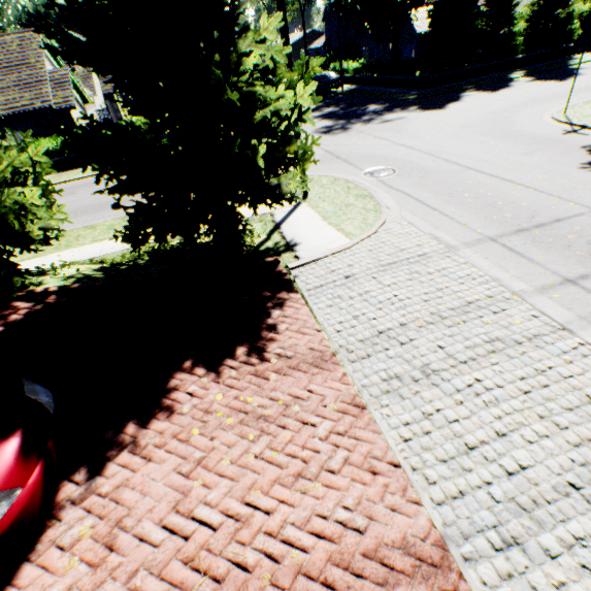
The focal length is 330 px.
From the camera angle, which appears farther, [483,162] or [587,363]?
[483,162]

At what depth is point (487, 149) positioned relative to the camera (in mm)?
12211

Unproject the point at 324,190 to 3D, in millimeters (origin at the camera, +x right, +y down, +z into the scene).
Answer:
(954, -3497, 11056)

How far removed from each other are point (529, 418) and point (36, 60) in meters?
32.4

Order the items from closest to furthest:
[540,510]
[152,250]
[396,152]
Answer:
[540,510] → [152,250] → [396,152]

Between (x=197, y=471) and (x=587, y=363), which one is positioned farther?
(x=587, y=363)

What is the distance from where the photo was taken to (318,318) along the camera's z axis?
239 inches

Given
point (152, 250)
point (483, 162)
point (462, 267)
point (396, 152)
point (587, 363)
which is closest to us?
point (587, 363)

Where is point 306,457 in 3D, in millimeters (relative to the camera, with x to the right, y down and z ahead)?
(131, 1912, 3874)

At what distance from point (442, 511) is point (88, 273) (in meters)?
8.05

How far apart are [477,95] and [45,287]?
24.4 metres

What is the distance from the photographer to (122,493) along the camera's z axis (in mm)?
3511

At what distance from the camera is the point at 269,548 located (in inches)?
123

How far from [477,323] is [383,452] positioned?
2716 millimetres

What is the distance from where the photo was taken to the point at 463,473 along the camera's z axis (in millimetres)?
3628

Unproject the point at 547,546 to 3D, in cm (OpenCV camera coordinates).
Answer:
(230, 229, 304)

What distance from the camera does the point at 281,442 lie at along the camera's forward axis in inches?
158

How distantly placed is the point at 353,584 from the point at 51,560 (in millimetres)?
2802

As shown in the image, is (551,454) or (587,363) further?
(587,363)

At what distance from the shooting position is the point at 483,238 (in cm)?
737

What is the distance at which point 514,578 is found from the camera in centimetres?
291

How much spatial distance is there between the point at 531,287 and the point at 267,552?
5.81 meters

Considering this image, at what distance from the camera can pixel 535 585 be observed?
2853 millimetres
